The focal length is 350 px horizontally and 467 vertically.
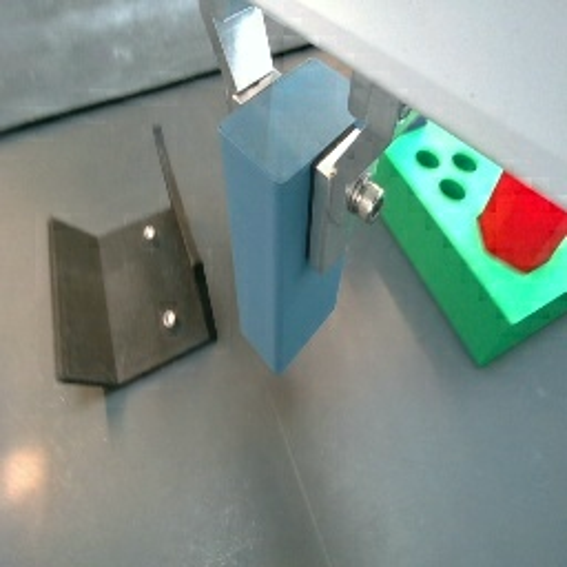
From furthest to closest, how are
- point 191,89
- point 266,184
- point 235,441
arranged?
point 191,89 > point 235,441 > point 266,184

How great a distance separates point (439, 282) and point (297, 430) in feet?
0.481

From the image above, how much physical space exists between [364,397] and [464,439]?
0.071 meters

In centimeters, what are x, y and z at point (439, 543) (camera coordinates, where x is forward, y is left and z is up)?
(21.1, -10.1, -12.1)

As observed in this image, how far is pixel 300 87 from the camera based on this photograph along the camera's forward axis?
4.92 inches

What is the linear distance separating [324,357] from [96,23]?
396 mm

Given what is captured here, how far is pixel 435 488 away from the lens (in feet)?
0.740

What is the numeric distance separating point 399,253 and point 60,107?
40.0 cm

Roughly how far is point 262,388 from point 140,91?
333mm

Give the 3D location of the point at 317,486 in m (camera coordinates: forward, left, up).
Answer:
(0.227, -0.027, -0.100)

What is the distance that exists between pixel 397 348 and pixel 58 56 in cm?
44.0

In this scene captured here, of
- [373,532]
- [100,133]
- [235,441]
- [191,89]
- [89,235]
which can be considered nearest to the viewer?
[373,532]

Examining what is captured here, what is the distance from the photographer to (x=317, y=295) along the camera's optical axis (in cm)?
17.2

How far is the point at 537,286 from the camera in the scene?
0.778ft

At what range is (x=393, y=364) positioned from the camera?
0.873ft

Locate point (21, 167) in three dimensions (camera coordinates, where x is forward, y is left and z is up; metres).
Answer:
(0.369, 0.276, 0.094)

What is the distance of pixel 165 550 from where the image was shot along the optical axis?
210 mm

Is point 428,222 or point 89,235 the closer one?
point 428,222

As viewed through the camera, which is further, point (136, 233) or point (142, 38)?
point (142, 38)

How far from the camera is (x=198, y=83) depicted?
44.2 centimetres

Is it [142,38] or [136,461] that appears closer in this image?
[136,461]

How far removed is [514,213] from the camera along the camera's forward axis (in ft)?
0.739

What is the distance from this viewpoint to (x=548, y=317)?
10.44 inches
